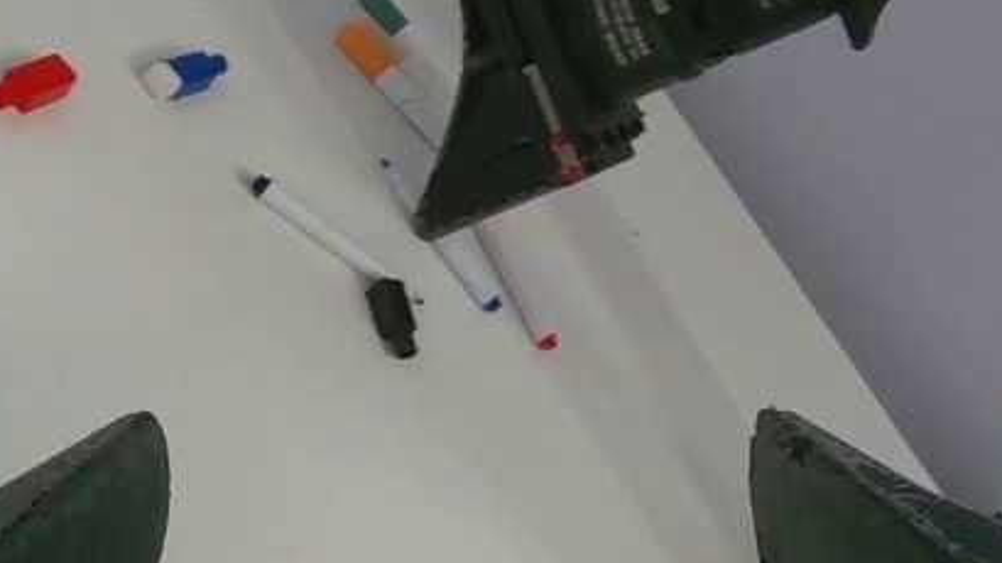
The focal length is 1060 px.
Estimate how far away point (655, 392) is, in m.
0.542
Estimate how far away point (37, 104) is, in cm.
36.8
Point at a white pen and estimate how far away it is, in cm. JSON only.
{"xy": [459, 248], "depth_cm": 49.2}
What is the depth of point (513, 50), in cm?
42.0
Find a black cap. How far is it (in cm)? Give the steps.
Position in the image: (388, 292)
Opposite edges: (381, 279), (408, 358)
Span in the image = √((408 − 381)² + (358 − 279)²) = 83 px
Actual span ≈ 3.5 cm
Depth = focal length × actual span ÷ span in the image = 1060 × 3.5 ÷ 83 = 44.7 cm
